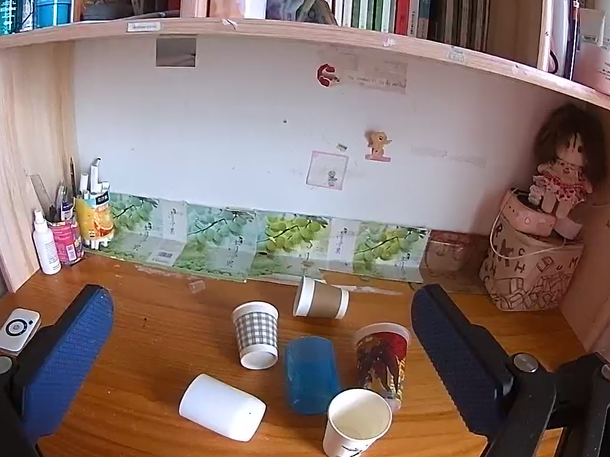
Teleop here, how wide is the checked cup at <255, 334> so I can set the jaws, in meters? I'd estimate 0.061 meters.
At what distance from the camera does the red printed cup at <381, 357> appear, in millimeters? It's about 426 millimeters away.
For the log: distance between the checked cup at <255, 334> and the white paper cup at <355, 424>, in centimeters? Best guess: 19.1 centimeters.
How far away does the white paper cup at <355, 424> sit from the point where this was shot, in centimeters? 34.1 centimeters, roughly.
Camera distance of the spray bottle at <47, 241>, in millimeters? It's 605 millimeters away.
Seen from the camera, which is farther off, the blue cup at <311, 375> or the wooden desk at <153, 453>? That would be the blue cup.
